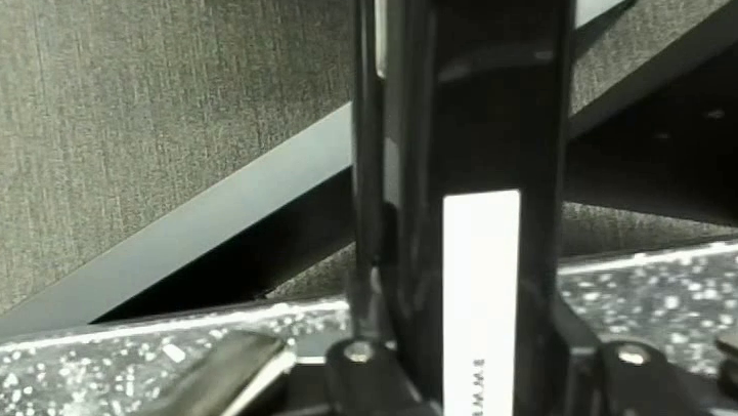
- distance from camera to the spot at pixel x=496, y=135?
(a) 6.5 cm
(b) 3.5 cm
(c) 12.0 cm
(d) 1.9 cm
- c
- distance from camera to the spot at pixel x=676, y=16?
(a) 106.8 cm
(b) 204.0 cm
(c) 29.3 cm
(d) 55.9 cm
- a
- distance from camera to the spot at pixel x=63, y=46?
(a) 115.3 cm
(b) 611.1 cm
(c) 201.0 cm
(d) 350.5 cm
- a
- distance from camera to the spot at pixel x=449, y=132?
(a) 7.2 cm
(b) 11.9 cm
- b
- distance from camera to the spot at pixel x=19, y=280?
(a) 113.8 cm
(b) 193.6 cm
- a
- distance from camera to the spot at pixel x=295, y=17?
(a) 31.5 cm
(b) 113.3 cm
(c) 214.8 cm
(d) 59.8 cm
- b
